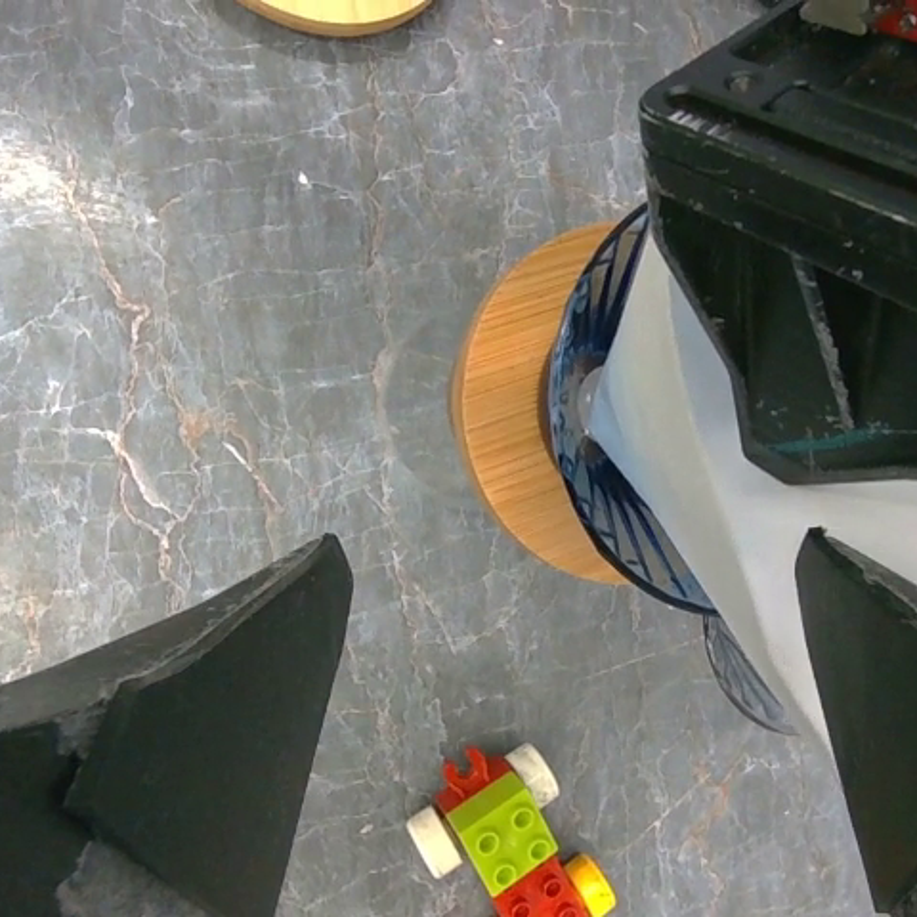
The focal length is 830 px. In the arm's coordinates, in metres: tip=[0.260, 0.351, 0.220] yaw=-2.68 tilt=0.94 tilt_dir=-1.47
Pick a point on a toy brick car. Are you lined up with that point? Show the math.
Toy brick car: pixel (486, 807)
Spot straight below the gripper: (354, 488)
Offset right in the image ≈ 0.042 m
Offset up in the image ≈ -0.125 m
Image right, in the arm's axes = (cos(yaw), sin(yaw)) = (cos(-2.68), sin(-2.68)) = (-0.895, -0.445)
Image up, in the arm's axes = (-sin(yaw), cos(yaw)) = (0.445, -0.895)
Move = offset right × image right + offset up × image up = 0.042 × (-0.895, -0.445) + (-0.125) × (0.445, -0.895) = (-0.093, 0.093) m
Goal = tip + move = (0.260, 0.351) + (-0.093, 0.093) = (0.167, 0.444) m
Length of the move = √((-0.093)² + 0.093²) = 0.132 m
Lined up (within 0.02 m)? 0.132 ≥ 0.02, so no
